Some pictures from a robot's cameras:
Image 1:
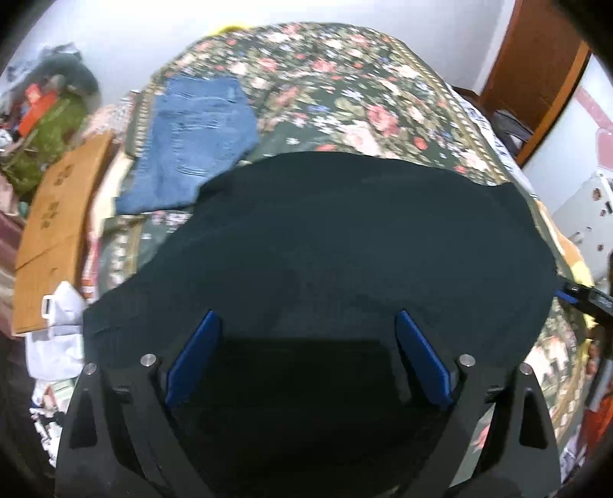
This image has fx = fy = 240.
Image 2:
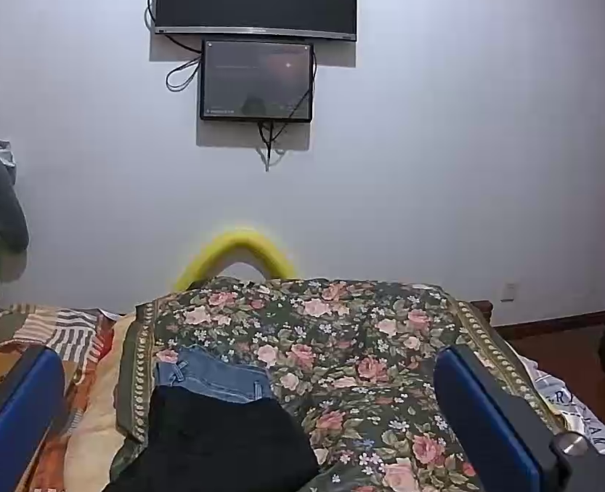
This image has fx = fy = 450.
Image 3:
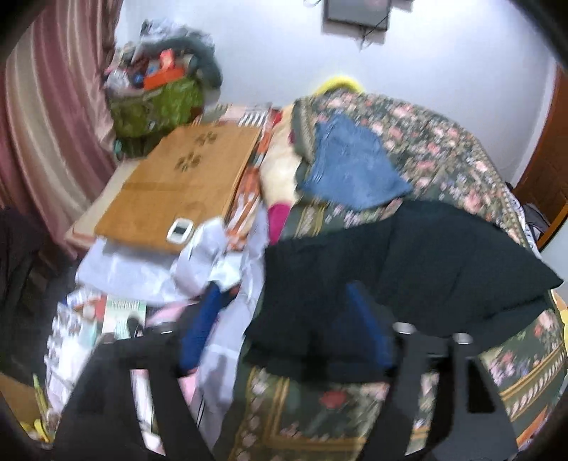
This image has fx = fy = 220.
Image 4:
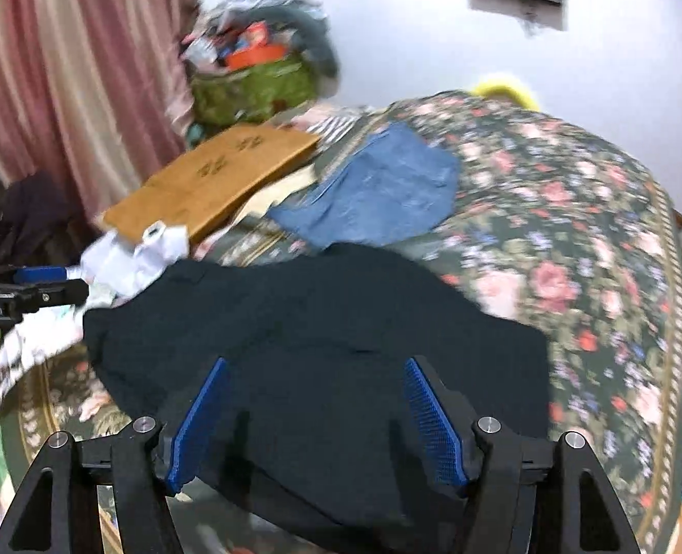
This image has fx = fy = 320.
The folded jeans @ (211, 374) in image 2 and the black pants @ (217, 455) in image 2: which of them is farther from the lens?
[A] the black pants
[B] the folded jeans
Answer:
[B]
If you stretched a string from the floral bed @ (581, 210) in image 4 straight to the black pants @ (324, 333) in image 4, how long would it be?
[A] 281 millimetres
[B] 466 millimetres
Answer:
[B]
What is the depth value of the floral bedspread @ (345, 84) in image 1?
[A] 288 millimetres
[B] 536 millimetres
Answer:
[A]
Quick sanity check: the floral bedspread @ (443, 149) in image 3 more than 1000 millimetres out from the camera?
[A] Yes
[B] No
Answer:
[B]
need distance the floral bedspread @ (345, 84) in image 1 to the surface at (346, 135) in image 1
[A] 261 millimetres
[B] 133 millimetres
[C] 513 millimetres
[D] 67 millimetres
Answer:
[B]
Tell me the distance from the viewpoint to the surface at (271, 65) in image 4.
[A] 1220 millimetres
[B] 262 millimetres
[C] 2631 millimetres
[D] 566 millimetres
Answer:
[A]
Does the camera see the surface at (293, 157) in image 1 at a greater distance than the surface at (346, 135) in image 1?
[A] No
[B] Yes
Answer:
[A]
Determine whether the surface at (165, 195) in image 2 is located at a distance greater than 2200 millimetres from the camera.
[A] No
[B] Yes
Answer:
[A]
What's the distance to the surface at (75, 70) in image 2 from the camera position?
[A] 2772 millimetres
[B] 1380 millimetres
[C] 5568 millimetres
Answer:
[B]
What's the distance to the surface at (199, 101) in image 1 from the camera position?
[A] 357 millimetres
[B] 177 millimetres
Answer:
[A]
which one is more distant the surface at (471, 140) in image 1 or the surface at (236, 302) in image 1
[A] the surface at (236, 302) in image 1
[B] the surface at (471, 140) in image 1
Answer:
[B]
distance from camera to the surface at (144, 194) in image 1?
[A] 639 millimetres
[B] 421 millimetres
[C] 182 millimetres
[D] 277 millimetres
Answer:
[D]
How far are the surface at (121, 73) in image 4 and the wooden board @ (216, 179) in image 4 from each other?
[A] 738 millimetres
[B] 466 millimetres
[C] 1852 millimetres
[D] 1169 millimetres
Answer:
[D]
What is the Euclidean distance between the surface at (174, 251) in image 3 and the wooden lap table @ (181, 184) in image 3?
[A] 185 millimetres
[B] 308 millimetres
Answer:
[A]
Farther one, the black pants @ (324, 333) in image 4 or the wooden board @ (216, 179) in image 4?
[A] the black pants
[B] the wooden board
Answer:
[B]
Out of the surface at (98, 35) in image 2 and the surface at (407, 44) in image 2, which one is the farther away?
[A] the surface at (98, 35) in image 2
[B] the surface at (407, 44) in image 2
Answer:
[B]
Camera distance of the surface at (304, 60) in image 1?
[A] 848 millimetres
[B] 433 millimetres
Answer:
[B]
